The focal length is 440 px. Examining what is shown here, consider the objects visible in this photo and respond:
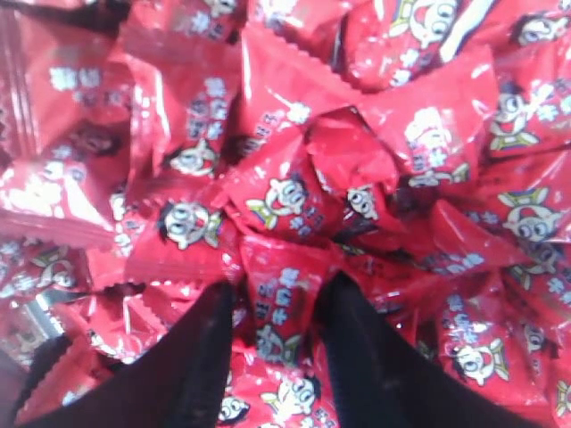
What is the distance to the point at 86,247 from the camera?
0.101 meters

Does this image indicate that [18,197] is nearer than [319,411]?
Yes

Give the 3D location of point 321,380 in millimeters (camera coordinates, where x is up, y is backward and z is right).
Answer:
(-50, -120, 10)

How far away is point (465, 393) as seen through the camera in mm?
69

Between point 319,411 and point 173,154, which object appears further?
point 319,411

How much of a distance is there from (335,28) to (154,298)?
8.8 cm

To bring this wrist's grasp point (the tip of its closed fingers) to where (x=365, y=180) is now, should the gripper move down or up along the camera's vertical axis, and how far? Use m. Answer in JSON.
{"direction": "up", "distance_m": 0.036}

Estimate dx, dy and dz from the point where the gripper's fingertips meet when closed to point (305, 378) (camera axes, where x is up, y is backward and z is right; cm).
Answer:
(-1.8, 0.0, 0.7)

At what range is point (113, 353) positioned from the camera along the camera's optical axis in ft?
0.457

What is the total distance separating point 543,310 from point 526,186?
0.040m

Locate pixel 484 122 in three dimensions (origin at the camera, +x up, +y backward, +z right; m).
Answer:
(0.017, -0.102, 0.046)

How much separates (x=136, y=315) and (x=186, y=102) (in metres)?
0.070

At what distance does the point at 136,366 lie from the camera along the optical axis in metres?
0.075

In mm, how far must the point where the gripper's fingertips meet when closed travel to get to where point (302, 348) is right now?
11

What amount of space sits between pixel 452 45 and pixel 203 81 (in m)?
0.057

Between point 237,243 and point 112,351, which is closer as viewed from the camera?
point 237,243

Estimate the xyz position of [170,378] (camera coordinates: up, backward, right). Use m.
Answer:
(-0.029, -0.071, -0.018)

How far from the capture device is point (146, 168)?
9.8 cm

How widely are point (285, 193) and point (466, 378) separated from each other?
7.7cm

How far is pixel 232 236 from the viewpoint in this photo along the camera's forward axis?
0.368ft

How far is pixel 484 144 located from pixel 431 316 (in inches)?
2.09

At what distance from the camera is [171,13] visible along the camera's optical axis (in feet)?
0.298

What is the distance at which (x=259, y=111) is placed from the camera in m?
0.101

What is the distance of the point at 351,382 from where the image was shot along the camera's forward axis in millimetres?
92

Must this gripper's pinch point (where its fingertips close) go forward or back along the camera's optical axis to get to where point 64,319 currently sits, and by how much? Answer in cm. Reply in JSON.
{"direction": "forward", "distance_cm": 2.0}
